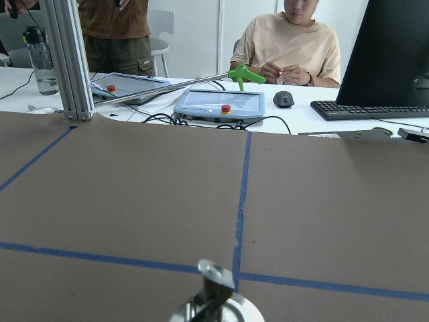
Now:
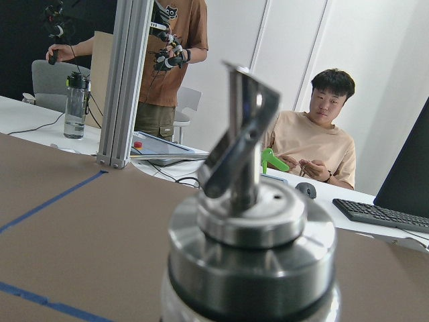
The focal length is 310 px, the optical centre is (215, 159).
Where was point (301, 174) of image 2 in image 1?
[282, 81]
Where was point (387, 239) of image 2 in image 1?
[350, 135]
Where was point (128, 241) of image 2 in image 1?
[97, 187]
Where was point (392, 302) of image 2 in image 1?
[333, 194]
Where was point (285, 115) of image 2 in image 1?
[262, 19]
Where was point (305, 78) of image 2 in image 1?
out of view
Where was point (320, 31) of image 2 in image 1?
out of view
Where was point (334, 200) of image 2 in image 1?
[311, 104]
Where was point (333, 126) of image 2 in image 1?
[313, 22]
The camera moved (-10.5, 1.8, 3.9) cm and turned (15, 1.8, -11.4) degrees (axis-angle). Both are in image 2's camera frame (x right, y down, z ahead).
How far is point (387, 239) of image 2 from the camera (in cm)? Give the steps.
Same point in image 1: (350, 135)
Lens distortion: small
Without the rotation = (350, 135) rotated by (-15, -1.8, 11.4) degrees = (336, 243)
Shift in x = 336 - 387 = -51 px
Pixels from centre = 336 - 215 = 121 px
Depth = (focal length · move right - pixels from centre · move ahead) / shift = (310 · (-10.5) - 121 · 3.9) / (-51) = (-3255 - 471.9) / (-51) = -3726.9 / (-51) = 73.1 cm
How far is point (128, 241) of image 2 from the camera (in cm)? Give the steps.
Same point in image 1: (97, 187)
Lens distortion: small
Without the rotation = (97, 187) rotated by (-15, -1.8, 11.4) degrees = (68, 246)
Shift in x = 68 - 128 = -60 px
Pixels from centre = 68 - 215 = -147 px
Depth = (focal length · move right - pixels from centre · move ahead) / shift = (310 · (-10.5) - (-147) · 3.9) / (-60) = (-3255 - (-573.3)) / (-60) = -2681.7 / (-60) = 44.7 cm
